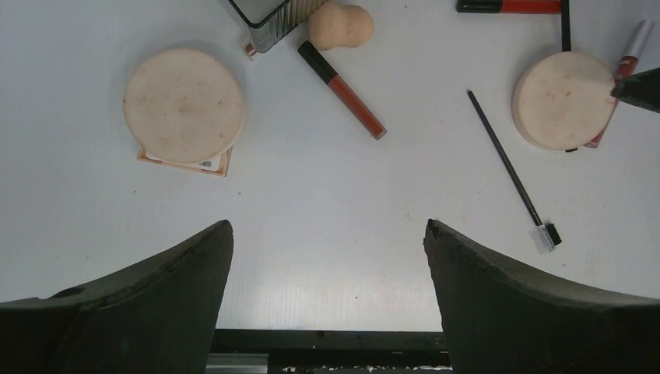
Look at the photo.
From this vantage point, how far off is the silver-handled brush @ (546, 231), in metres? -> 0.325
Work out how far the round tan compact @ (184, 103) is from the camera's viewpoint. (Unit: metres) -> 0.259
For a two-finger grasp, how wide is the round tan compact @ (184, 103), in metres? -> 0.089
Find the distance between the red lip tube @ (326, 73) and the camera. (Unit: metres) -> 0.285
